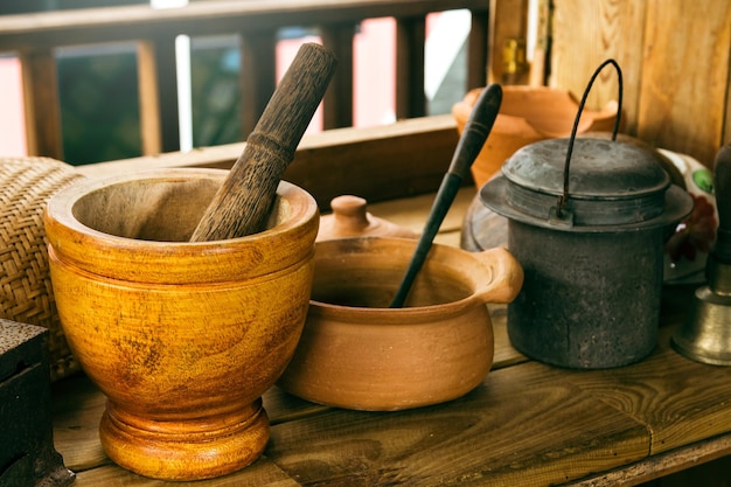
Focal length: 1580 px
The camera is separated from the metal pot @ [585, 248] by 116.3 cm.
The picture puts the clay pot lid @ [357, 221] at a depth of 128.7 cm.
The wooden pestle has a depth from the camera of 104.6 cm.
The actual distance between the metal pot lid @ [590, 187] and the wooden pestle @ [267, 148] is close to 24.4 cm.
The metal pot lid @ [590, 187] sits 113.5 cm from the camera.
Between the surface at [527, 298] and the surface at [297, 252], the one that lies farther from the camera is the surface at [527, 298].
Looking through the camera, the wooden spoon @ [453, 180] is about 117.0 cm away.
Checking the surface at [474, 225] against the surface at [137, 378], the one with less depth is the surface at [137, 378].
